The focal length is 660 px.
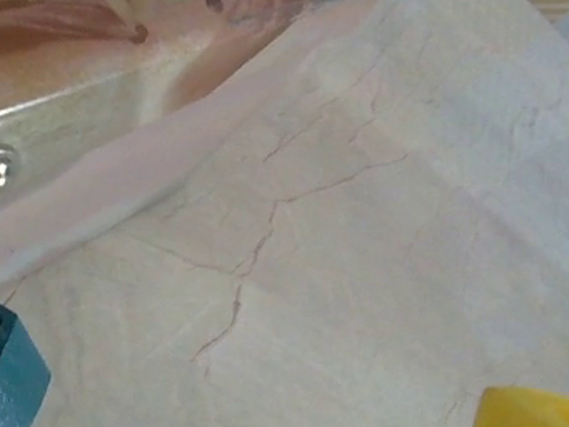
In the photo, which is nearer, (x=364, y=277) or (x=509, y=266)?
(x=364, y=277)

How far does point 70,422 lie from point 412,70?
0.254m

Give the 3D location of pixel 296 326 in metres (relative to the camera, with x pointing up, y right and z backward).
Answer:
(-0.032, 0.003, -0.193)

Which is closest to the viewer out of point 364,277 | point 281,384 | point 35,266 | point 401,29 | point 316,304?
point 35,266

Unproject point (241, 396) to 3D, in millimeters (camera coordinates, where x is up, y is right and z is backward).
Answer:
(-46, -11, -168)

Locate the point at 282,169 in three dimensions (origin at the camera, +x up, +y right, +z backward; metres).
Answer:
(0.015, -0.001, -0.227)

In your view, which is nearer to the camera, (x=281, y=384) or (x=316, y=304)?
(x=281, y=384)

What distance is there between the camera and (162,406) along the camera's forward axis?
152 millimetres

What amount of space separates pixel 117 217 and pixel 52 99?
87mm

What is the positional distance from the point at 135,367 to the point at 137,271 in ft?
0.085

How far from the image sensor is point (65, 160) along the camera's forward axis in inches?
3.71

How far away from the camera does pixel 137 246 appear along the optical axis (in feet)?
0.559

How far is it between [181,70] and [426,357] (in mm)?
155

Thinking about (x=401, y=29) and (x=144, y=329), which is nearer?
(x=144, y=329)

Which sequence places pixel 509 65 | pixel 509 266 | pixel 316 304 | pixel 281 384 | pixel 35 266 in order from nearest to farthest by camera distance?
pixel 35 266 < pixel 281 384 < pixel 316 304 < pixel 509 266 < pixel 509 65

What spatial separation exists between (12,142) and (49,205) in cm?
3.4

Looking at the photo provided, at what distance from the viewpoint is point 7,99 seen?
6.9 centimetres

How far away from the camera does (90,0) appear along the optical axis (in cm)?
8.5

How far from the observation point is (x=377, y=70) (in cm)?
31.1

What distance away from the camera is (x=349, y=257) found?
22.5 cm

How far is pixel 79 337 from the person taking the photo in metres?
0.147

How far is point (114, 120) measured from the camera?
0.312 ft

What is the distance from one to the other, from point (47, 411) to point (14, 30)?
0.088 meters
